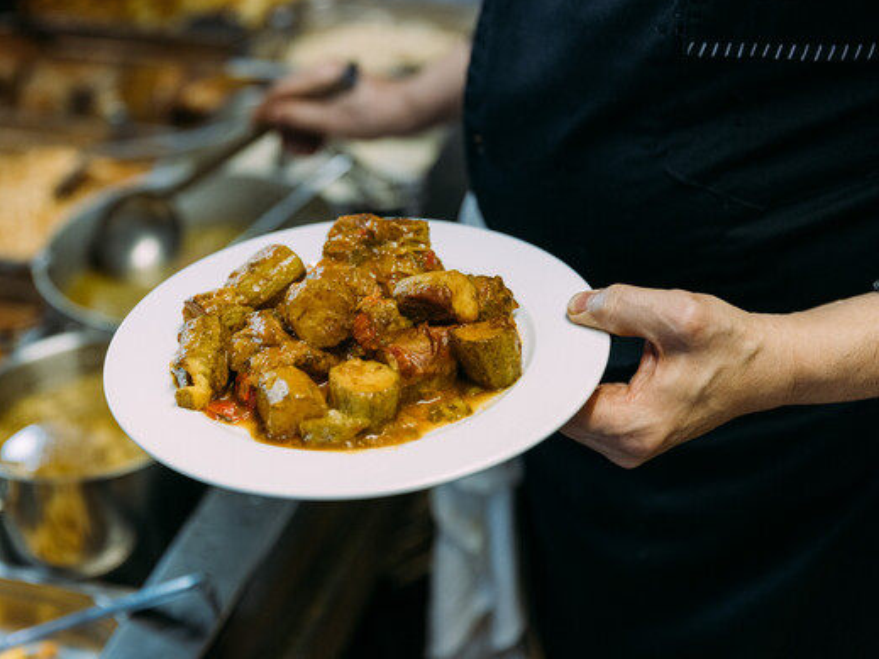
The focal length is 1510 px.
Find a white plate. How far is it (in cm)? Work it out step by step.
Position in the image: (368, 468)
Endpoints: (110, 407), (605, 353)
Span in pixels = sqrt((605 - 110)**2 + (407 - 353)**2) = 498 px
Physical span ~ 26.7 cm
Depth = focal length * physical span / span in pixels = 1510 * 26.7 / 498 = 81.0 cm
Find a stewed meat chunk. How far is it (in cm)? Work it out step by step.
Position in the image: (320, 312)
Endpoints: (287, 292), (353, 329)
Span in pixels = sqrt((353 - 287)**2 + (329 - 292)**2) = 76 px
Physical span ~ 4.3 cm
Depth = focal length * physical span / span in pixels = 1510 * 4.3 / 76 = 85.4 cm
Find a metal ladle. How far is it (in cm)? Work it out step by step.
Position in the image: (154, 215)
Endpoints: (97, 266), (351, 63)
Span in pixels = sqrt((351 - 97)**2 + (266 - 63)**2) = 325 px
Physical span ~ 28.9 cm
Depth = focal length * physical span / span in pixels = 1510 * 28.9 / 325 = 134.3 cm
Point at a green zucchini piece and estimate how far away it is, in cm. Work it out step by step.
Position in the image: (200, 361)
Endpoints: (192, 409), (209, 315)
Span in pixels = sqrt((209 - 192)**2 + (409 - 315)**2) = 96 px
Physical span ~ 5.2 cm
Depth = focal length * physical span / span in pixels = 1510 * 5.2 / 96 = 81.8 cm
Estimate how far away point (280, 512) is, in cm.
107.3
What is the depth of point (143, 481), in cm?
103.4
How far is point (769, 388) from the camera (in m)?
0.897
